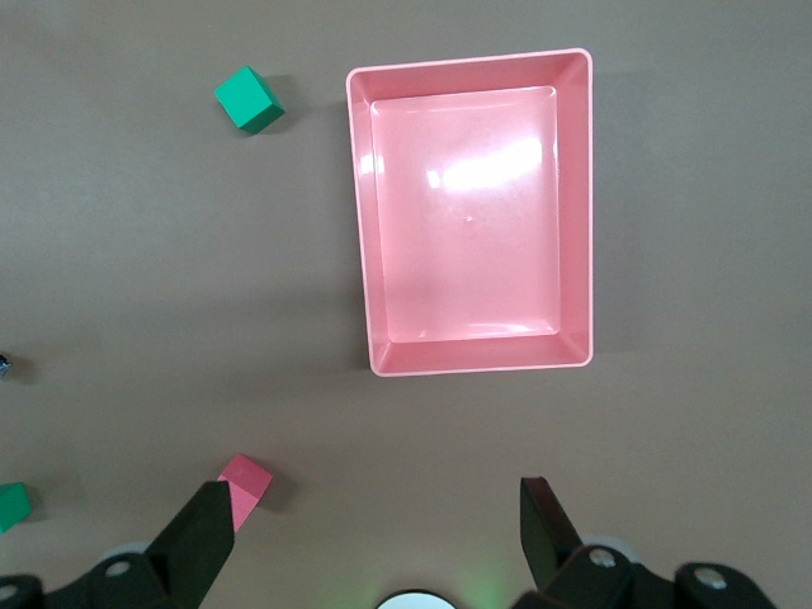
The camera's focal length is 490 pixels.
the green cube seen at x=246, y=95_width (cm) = 5
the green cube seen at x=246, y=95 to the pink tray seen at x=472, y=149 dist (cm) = 26
